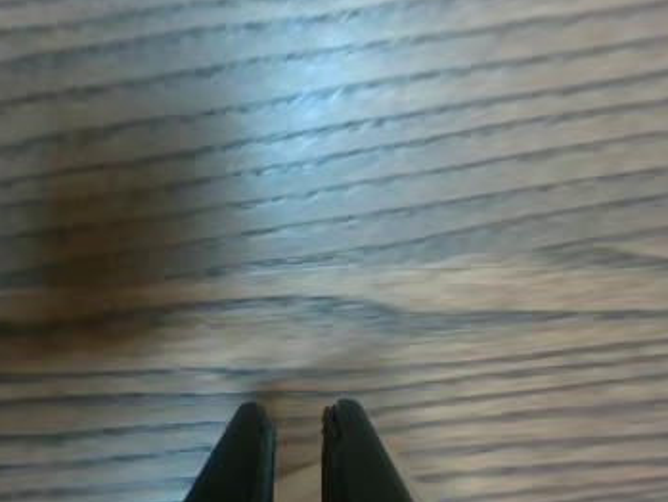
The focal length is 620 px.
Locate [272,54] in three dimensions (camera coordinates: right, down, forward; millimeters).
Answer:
(-12, -39, 121)

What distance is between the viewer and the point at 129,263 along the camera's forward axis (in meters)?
0.119

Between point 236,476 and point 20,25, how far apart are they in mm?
91

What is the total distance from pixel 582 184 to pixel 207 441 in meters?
0.098

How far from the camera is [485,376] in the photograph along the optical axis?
0.463ft

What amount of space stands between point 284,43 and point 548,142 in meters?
0.061

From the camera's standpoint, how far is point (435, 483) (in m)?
0.141

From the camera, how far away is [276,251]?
12.6 centimetres

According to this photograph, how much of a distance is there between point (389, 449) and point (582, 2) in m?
0.106

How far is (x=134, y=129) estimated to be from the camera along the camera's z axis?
0.117m

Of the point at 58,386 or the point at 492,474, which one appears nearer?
the point at 58,386

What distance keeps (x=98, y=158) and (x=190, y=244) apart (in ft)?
0.079

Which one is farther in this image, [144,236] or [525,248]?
[525,248]

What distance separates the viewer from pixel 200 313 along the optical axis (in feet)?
0.407

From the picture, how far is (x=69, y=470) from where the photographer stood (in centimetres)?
12.2

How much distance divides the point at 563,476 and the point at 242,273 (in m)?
0.089

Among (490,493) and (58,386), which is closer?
(58,386)

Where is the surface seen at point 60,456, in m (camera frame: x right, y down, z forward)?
(-0.054, 0.041, 0.121)

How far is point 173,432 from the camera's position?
0.126 m

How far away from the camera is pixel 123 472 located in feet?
0.408

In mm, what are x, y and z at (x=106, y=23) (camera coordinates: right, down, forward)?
(-43, -43, 113)
